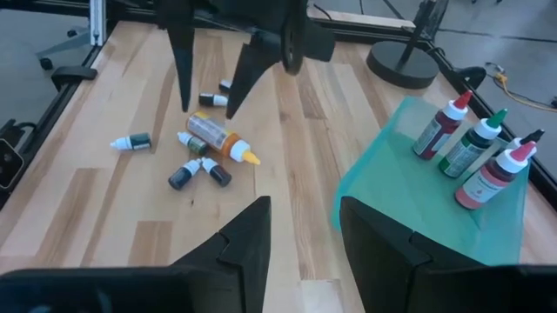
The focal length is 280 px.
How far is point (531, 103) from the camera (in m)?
2.331
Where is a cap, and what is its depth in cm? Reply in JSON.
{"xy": [511, 160], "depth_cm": 33.0}
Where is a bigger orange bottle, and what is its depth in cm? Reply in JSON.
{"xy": [204, 126], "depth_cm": 38.4}
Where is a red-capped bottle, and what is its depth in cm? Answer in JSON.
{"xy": [446, 122], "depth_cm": 39.7}
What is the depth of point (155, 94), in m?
0.460
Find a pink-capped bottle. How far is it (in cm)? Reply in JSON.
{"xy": [493, 176], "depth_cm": 34.7}
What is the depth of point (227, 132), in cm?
37.9
